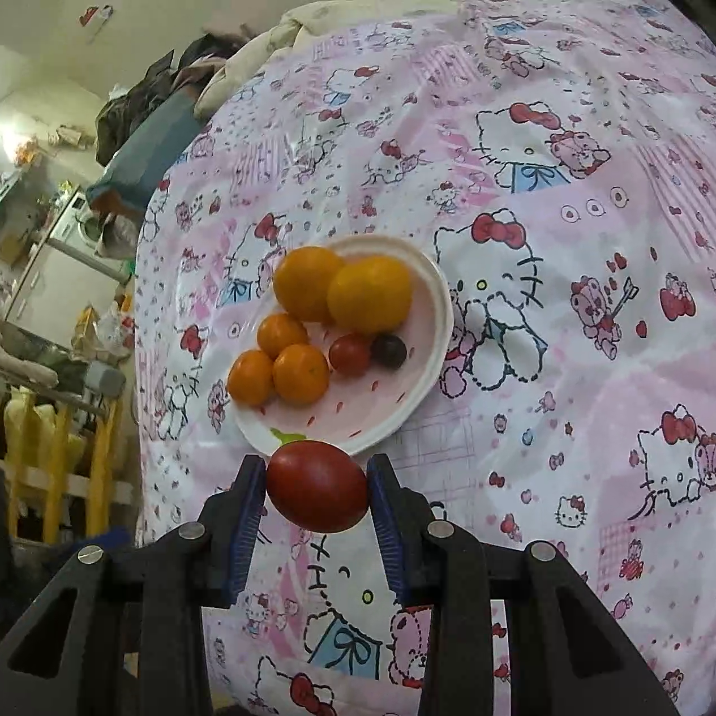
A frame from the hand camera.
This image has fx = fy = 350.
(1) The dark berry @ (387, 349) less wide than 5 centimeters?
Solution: yes
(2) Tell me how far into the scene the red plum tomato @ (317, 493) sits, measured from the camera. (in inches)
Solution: 4.3 inches
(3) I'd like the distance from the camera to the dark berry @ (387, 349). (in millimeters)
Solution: 237 millimeters
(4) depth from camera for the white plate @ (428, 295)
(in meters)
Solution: 0.232 meters
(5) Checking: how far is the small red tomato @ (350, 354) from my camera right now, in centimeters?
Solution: 24.5 centimeters
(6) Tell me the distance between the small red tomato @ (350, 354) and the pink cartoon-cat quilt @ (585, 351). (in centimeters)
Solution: 15.9 centimeters
